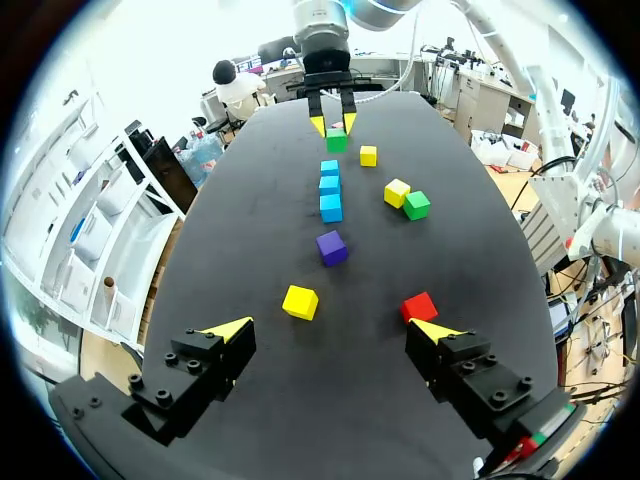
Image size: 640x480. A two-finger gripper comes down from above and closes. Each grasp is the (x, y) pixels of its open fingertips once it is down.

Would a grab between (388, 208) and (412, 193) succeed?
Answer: Yes

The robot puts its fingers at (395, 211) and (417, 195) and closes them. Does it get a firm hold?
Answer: Yes

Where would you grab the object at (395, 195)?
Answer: [[402, 224], [431, 202]]

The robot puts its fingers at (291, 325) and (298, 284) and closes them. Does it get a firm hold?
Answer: Yes

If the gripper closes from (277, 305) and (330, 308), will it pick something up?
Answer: Yes

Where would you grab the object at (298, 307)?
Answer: [[295, 325], [310, 287]]

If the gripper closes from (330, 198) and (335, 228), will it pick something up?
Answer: Yes

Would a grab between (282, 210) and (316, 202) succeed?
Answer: No

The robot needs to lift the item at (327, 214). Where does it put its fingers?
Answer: [[316, 214], [347, 210]]

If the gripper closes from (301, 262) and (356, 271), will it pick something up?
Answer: No

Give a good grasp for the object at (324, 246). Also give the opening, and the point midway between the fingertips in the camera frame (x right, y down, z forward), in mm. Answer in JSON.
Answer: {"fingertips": [[314, 259], [349, 244]], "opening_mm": 53, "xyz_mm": [3, 10, 287]}

